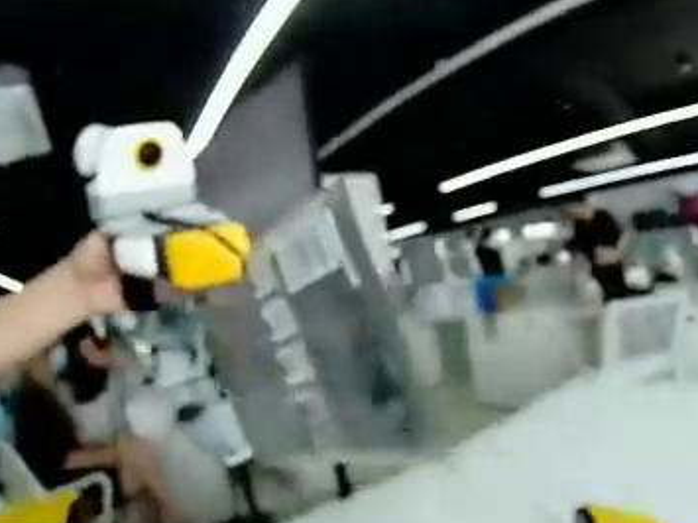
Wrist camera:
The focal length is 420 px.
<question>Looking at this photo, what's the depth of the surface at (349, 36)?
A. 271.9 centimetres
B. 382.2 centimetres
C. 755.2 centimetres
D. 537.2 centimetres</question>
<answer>A</answer>
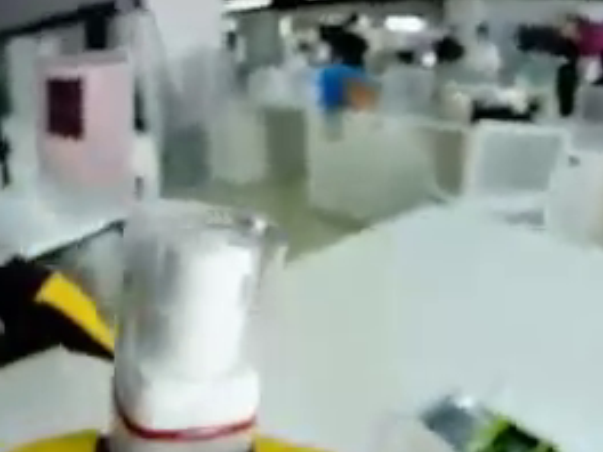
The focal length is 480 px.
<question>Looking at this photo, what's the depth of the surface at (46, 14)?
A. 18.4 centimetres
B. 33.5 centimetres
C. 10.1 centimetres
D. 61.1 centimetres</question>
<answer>D</answer>
